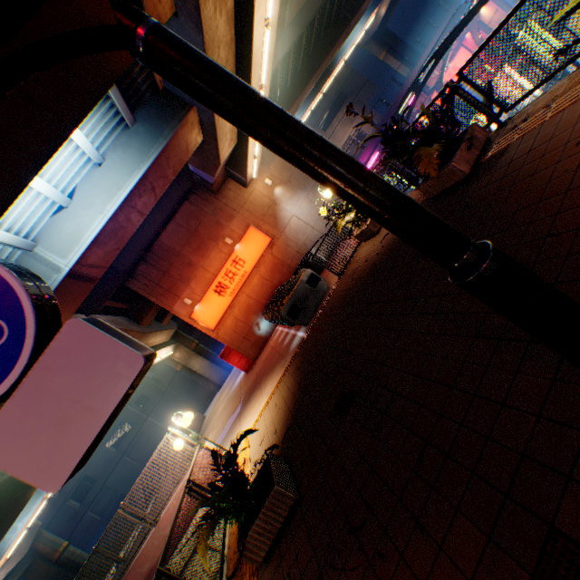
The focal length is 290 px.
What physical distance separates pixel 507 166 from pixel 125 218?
36.9ft

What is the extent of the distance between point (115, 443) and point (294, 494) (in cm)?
4483

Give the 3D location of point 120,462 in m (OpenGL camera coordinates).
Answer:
(-21.95, -22.42, -37.66)

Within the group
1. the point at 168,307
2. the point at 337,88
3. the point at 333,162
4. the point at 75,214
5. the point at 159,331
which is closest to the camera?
the point at 333,162

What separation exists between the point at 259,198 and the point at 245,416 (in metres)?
13.0

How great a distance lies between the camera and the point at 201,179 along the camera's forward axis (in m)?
17.3

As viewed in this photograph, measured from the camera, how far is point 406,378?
363cm

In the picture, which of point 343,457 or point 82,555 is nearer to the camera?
point 343,457

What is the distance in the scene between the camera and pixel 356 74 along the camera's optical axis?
4906cm

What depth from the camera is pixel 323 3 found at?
2077cm

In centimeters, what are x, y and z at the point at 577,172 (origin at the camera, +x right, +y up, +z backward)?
(299, 122, -302)

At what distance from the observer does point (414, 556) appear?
228cm

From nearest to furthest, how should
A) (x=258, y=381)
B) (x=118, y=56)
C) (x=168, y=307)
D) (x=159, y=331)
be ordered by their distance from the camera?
(x=118, y=56) → (x=258, y=381) → (x=168, y=307) → (x=159, y=331)

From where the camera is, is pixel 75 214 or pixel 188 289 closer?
pixel 75 214

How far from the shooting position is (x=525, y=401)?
2.20m

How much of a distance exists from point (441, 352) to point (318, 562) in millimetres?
2696

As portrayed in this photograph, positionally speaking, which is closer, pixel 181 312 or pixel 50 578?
pixel 181 312

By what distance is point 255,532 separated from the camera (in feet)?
13.3

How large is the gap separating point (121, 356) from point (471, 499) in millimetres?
2593

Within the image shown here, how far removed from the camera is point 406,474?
9.18 ft

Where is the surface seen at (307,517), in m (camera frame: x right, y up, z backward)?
(0.23, -3.01, -3.85)

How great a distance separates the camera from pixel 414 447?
2.90m

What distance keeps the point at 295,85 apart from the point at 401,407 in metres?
27.1
